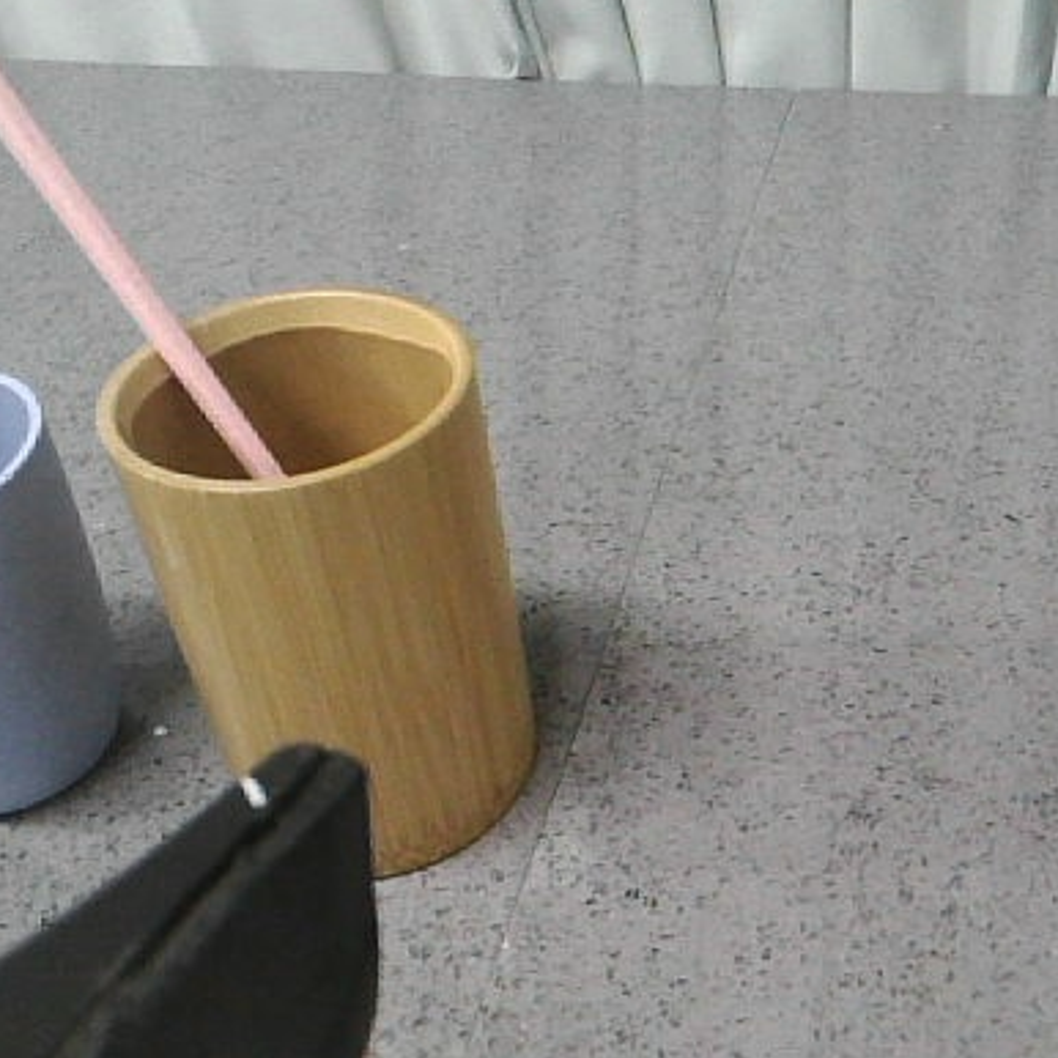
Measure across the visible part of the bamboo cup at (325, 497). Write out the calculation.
True size: about 15.2 cm
Edge pixels: (251, 299), (459, 851)
Size in the image = sqrt((459 - 251)^2 + (851 - 299)^2) = 590 px
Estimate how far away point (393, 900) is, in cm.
34.8
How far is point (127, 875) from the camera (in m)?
0.090
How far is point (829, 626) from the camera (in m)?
0.421
